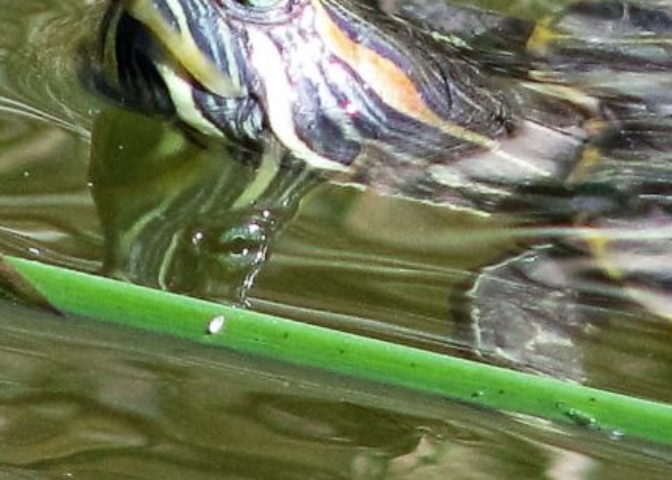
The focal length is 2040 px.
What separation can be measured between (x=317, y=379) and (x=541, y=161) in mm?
856

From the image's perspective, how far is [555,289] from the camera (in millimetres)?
2692

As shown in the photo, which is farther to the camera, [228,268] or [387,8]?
[387,8]

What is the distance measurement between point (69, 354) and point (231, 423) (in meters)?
0.21

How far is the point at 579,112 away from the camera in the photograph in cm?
306

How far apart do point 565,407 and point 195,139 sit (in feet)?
4.81

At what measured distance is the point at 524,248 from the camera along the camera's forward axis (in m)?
2.80

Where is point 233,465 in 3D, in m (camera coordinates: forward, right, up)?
(2.20, -0.11, -0.24)

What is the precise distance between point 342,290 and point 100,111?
631mm

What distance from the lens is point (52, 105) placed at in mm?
3039

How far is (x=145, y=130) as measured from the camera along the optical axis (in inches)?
122

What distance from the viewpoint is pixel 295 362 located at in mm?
1813

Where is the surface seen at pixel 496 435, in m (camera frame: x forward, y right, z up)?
(2.28, 0.18, -0.22)

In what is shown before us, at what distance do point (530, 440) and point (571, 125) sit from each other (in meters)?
0.88

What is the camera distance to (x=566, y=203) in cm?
289

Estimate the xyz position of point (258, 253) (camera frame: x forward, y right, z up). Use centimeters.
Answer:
(276, -11, -2)

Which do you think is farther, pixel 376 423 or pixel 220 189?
pixel 220 189

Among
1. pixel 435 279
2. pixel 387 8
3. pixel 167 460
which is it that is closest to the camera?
pixel 167 460

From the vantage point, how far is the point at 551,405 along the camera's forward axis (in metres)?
1.78

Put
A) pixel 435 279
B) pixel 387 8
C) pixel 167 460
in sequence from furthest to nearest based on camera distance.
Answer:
pixel 387 8
pixel 435 279
pixel 167 460

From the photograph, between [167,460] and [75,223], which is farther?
[75,223]

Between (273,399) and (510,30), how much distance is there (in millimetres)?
1256

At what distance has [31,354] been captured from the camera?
7.66 feet
